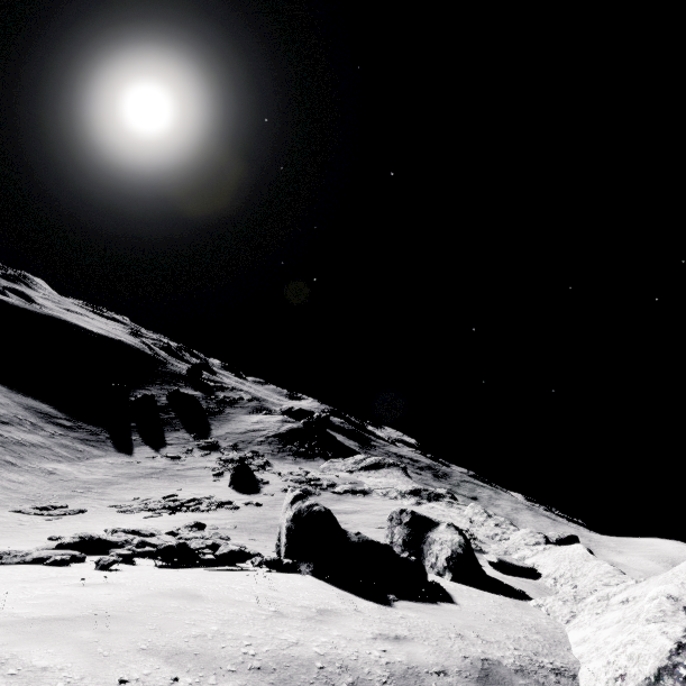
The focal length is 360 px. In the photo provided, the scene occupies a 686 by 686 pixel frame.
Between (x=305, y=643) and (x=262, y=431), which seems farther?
(x=262, y=431)

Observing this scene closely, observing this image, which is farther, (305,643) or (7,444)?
(7,444)

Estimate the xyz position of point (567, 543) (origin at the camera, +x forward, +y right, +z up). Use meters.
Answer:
(21.84, 13.48, -12.28)

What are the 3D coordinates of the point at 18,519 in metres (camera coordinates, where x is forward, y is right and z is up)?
(19.04, -17.56, -9.68)

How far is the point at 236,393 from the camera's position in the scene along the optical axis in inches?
2747

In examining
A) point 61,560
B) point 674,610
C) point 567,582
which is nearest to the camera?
point 674,610

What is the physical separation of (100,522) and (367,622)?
2008 cm

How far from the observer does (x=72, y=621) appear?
344 cm

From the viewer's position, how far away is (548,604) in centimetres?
810

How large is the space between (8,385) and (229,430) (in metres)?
27.1

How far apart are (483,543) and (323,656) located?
66.6ft

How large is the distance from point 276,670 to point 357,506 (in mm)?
24865

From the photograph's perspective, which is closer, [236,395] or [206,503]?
[206,503]

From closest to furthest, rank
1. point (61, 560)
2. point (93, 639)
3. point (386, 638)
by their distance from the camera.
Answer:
point (93, 639)
point (386, 638)
point (61, 560)

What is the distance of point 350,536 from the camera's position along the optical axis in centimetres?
824

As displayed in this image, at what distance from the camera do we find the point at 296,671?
3373 millimetres

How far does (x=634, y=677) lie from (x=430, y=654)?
79.8 inches

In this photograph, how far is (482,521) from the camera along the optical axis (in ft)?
81.1

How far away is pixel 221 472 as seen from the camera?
35075 millimetres

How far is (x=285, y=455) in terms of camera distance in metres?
43.7

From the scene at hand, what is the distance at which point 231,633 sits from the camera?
3692 millimetres

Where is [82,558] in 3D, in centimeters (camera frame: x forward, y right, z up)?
(814, -601, -503)

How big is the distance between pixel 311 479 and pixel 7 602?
1204 inches
